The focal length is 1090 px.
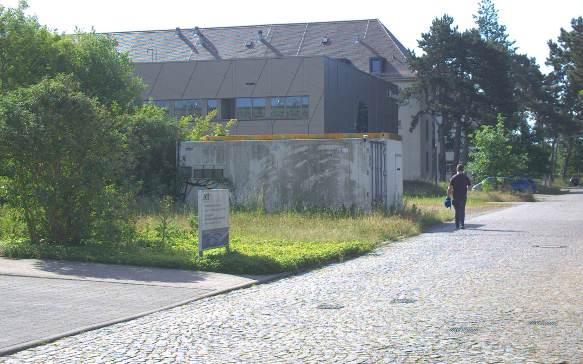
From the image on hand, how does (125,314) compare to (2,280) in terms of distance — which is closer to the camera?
(125,314)

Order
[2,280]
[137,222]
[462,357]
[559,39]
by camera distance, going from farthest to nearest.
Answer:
1. [559,39]
2. [137,222]
3. [2,280]
4. [462,357]

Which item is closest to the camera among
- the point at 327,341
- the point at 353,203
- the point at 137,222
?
the point at 327,341

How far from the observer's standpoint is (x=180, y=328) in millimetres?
10691

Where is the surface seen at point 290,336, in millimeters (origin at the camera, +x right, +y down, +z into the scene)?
(-9, 1429, 10086)

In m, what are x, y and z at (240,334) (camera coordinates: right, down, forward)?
(-0.48, 1.43, 10.21)

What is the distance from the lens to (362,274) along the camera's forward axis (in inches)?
669

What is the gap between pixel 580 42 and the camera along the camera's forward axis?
2163 inches

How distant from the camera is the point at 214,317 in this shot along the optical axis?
11.6 meters

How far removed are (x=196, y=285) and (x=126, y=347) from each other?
5310 millimetres

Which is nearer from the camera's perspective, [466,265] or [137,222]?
[466,265]

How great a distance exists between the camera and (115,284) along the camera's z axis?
47.6 feet

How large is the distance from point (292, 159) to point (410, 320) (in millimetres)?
21158

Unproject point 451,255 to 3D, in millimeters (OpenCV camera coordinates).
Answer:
(3090, 1405, 21051)

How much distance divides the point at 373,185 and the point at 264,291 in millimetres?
17262

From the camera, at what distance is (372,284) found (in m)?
15.3

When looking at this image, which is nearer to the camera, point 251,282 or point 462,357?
point 462,357

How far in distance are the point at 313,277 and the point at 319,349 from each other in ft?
24.4

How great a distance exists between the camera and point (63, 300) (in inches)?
498

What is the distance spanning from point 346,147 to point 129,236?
13.4 m

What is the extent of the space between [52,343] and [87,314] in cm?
168

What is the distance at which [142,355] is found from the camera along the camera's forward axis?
9023 mm

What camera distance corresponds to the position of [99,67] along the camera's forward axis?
122 feet
